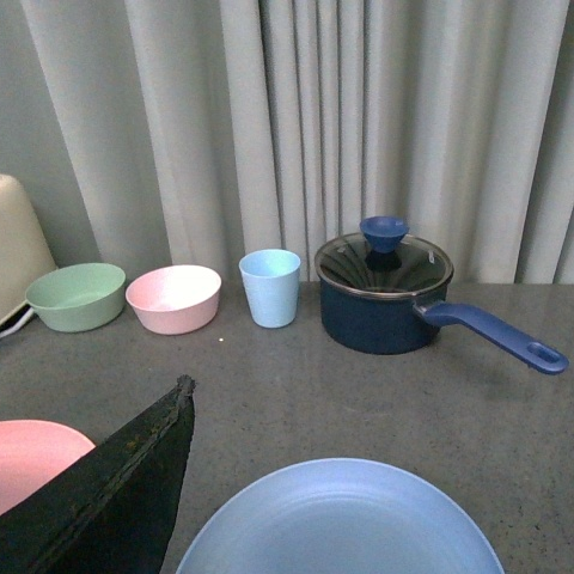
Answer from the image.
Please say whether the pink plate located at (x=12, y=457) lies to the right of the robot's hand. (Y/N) N.
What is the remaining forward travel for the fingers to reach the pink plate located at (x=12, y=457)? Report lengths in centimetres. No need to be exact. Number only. 20
